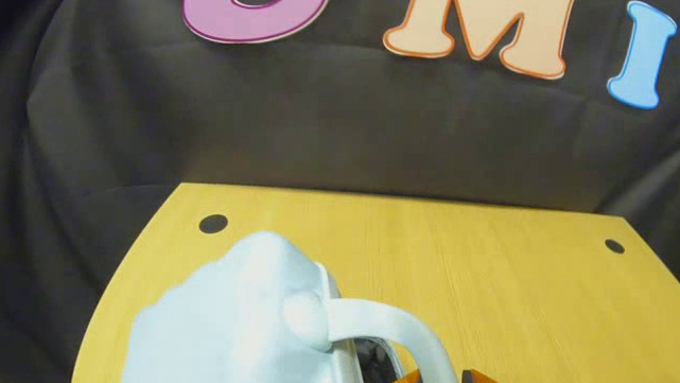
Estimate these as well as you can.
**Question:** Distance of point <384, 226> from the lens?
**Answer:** 0.605 m

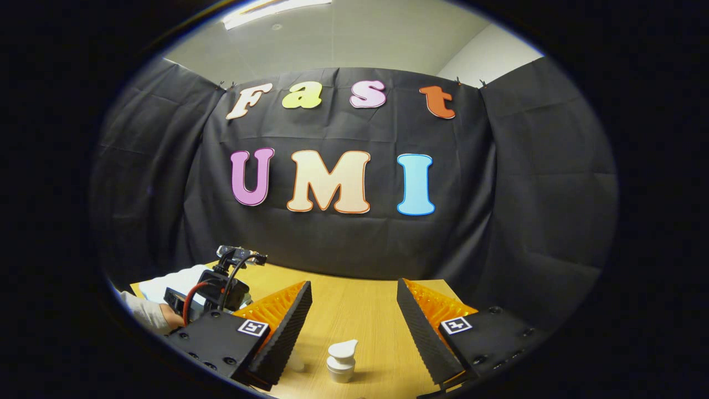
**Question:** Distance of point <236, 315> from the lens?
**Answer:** 0.069 m

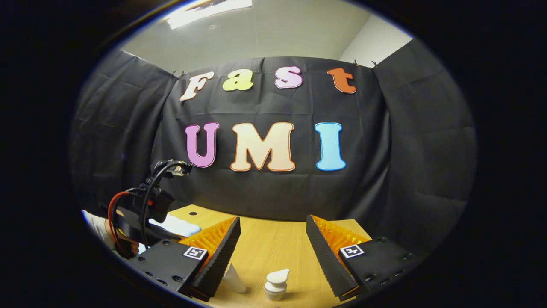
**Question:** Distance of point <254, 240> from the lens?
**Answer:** 0.538 m

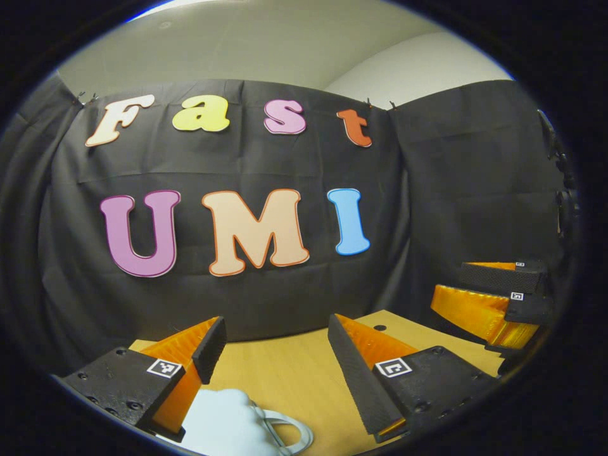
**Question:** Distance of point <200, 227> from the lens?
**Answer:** 0.559 m

